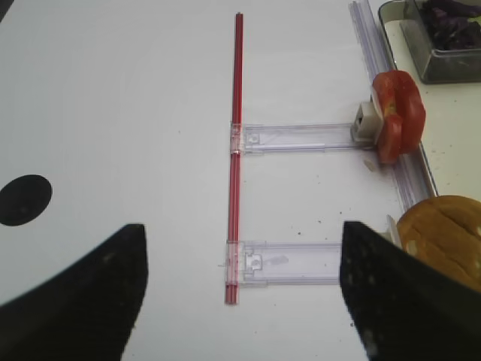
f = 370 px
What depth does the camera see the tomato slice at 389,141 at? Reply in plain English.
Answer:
I'd say 33.9 centimetres.
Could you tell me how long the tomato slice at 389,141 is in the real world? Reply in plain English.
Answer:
It measures roughly 4.5 centimetres.
